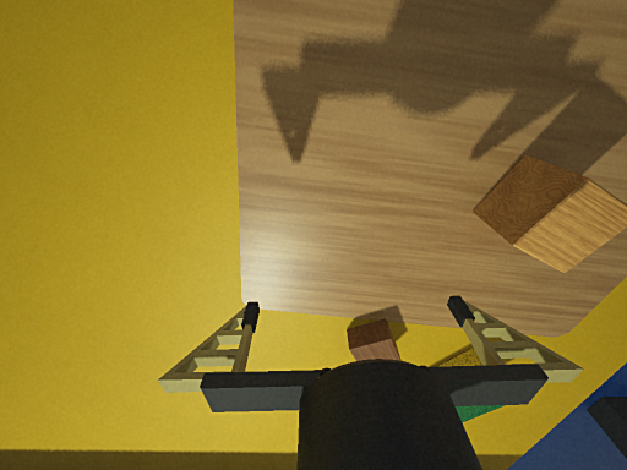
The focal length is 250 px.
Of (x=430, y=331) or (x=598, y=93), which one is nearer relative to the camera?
(x=598, y=93)

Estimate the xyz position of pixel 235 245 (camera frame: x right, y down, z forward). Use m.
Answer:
(-0.062, 0.008, 0.200)

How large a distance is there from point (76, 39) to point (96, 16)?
0.017 meters

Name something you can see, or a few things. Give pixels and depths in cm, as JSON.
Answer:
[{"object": "cube", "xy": [552, 213], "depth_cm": 13.3}, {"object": "block", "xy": [372, 342], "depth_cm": 22.9}]

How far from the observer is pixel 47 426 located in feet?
1.228

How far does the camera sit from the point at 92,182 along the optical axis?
0.174m

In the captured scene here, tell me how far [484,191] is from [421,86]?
0.085 m

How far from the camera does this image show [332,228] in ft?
0.626

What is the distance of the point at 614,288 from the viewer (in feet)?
0.723

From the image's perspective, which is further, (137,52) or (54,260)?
(54,260)

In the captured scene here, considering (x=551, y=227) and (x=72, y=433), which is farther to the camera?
(x=72, y=433)

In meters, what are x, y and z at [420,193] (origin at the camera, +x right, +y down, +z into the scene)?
(0.075, -0.029, 0.176)

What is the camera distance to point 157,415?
35.3cm

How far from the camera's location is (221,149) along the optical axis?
0.529 ft

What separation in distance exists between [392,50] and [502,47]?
0.188ft

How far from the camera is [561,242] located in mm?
142

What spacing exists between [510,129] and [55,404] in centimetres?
58.0

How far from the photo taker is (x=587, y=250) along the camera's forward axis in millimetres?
145
